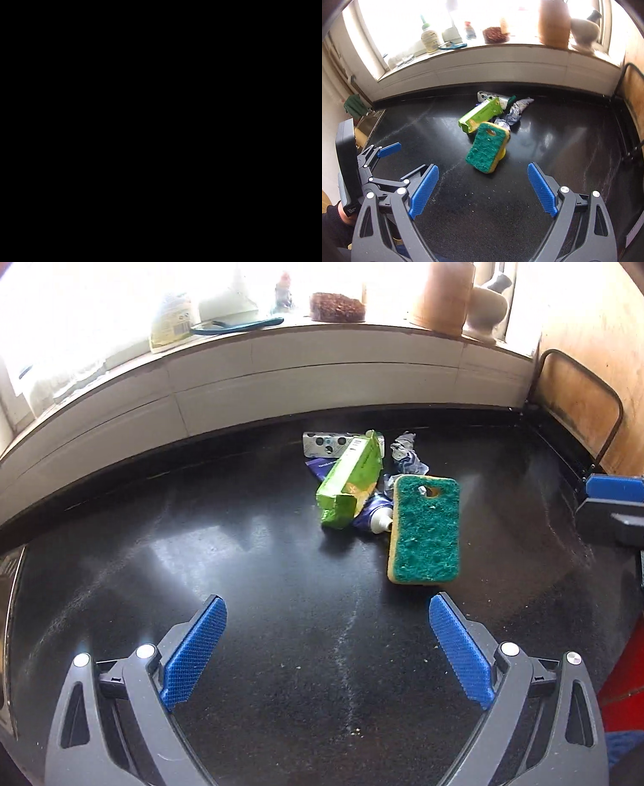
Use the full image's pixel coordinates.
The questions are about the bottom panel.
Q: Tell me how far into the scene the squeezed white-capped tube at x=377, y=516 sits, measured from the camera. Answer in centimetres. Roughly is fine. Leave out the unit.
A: 26
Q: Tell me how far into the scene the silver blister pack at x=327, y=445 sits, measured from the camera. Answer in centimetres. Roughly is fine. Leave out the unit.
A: 34
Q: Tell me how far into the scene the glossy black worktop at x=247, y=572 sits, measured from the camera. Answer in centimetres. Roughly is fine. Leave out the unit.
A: 25
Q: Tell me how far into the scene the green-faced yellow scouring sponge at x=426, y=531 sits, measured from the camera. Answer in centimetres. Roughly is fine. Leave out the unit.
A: 22
